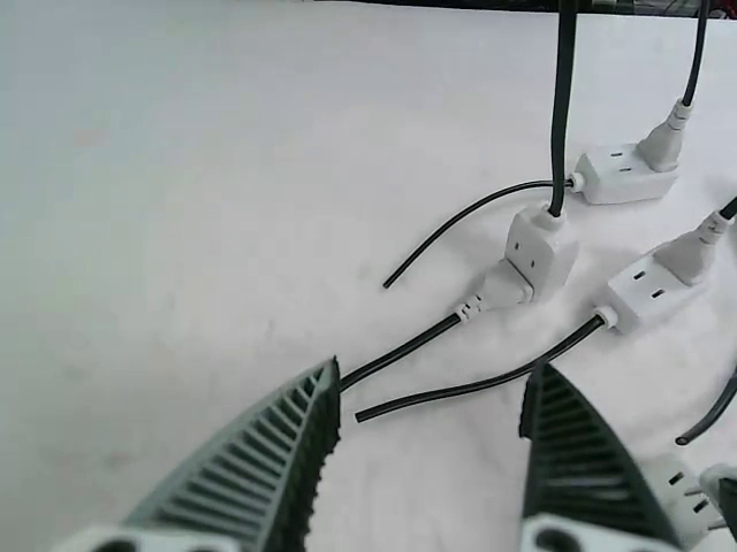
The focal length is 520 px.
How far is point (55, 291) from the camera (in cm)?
23.7
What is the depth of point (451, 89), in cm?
28.8
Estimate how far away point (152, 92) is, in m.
0.287
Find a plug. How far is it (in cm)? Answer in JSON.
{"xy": [541, 247], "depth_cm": 21.4}
